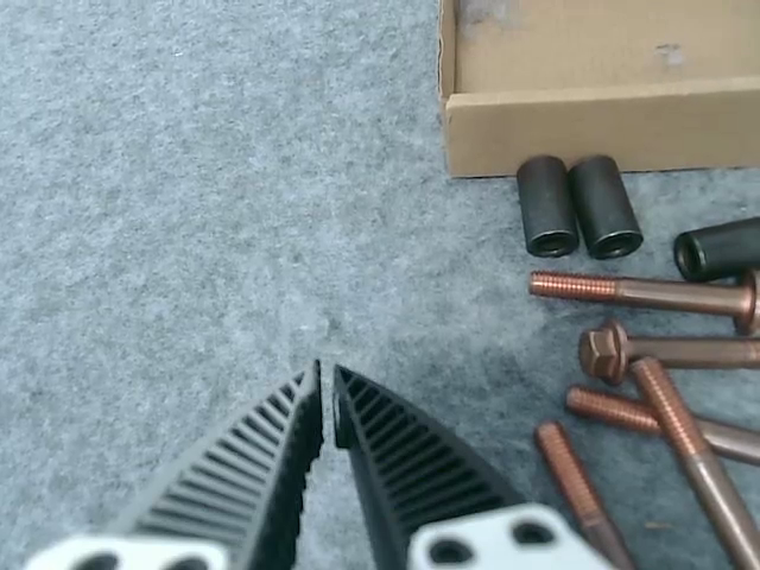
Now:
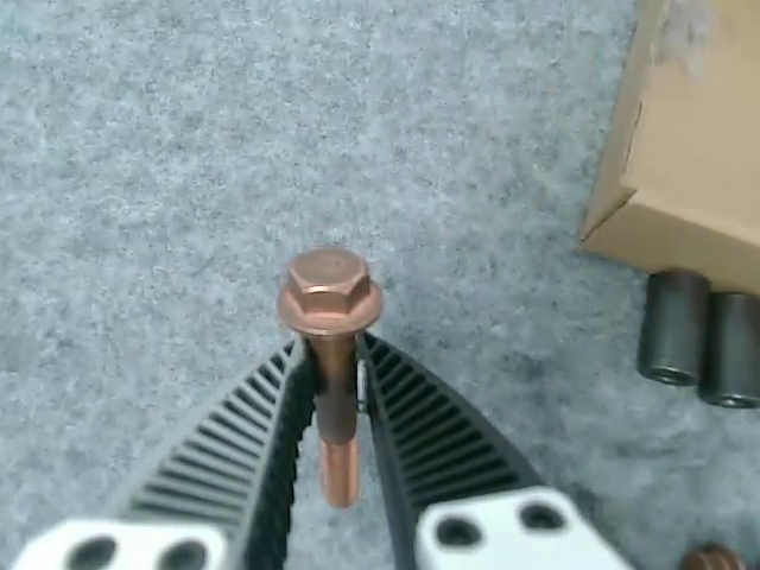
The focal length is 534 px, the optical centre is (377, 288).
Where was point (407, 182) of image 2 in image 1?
[296, 178]
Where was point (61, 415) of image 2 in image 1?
[43, 451]
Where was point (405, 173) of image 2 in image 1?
[293, 173]
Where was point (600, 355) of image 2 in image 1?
[492, 253]
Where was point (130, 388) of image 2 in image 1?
[95, 412]
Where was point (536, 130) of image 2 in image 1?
[393, 106]
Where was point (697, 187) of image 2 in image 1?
[535, 100]
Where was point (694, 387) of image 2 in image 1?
[582, 250]
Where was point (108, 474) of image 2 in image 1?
[89, 488]
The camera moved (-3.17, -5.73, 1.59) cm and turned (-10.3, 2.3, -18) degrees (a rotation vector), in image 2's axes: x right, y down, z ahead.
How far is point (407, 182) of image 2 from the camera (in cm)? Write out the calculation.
In image 1: (296, 178)
Lens distortion: small
With the camera's turn undone = (296, 178) rotated by (10.3, -2.3, 18) degrees = (325, 48)
Disparity in y = 48 - 182 = -134 px
Pixels from centre = 48 - 288 = -240 px
Depth = (focal length * move down - pixels from centre * move ahead) / disparity = (534 * (-5.73) - (-240) * 1.59) / (-134) = (-3059.82 - (-381.6)) / (-134) = -2678.22 / (-134) = 20.0 cm
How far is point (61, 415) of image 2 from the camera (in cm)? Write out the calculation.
In image 1: (43, 451)
Lens distortion: small
With the camera's turn undone = (43, 451) rotated by (10.3, -2.3, 18) degrees = (0, 241)
Disparity in y = 241 - 415 = -174 px
Pixels from centre = 241 - 288 = -47 px
Depth = (focal length * move down - pixels from centre * move ahead) / disparity = (534 * (-5.73) - (-47) * 1.59) / (-174) = (-3059.82 - (-74.73)) / (-174) = -2985.09 / (-174) = 17.2 cm
